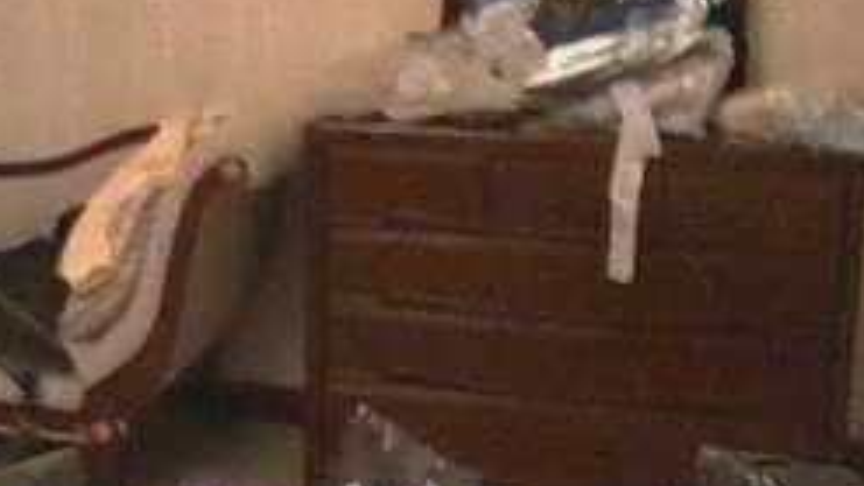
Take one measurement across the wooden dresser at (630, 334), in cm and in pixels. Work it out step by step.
Actual size ≈ 115.7 cm
Opposite edges: (311, 320), (852, 345)
Apparent size = sqrt((852 - 311)^2 + (345 - 320)^2) = 542 px
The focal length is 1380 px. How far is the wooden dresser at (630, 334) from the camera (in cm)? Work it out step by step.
Distance = focal length * actual size / apparent size = 1380 * 115.7 / 542 = 294.6 cm
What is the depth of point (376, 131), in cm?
300.3
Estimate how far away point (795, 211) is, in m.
2.824
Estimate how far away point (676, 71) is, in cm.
291.6
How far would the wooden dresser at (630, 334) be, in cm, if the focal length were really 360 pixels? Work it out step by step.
Distance = focal length * actual size / apparent size = 360 * 115.7 / 542 = 76.8 cm
